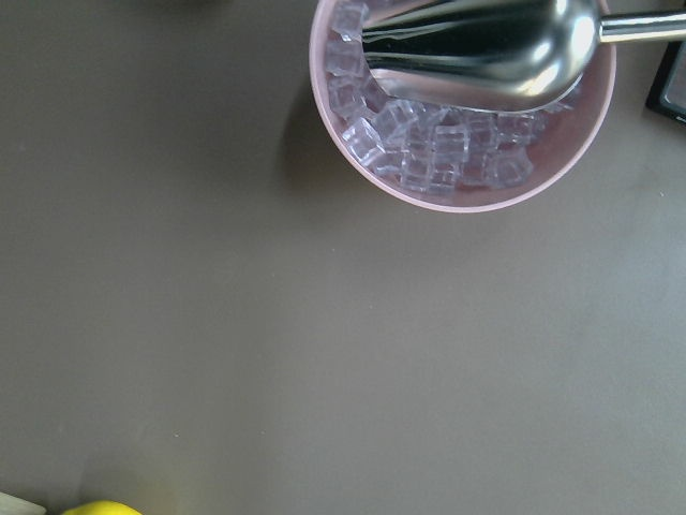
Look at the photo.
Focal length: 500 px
From where this photo was taken, how far away is the spot at (509, 483) in mm?
435 mm
please estimate depth for the spot at (450, 248)
Answer in mm.
423 mm
Tell me the distance between the camera and the spot at (256, 485). Answer in mm.
422 mm
distance from the spot at (450, 248) to the spot at (256, 485) in mm?
261 mm
Compute the depth of the spot at (234, 196) in camera coordinates. Answer in mm.
411 mm
Tell me if the spot at (573, 422) is nearer to the camera than 210 mm.
No
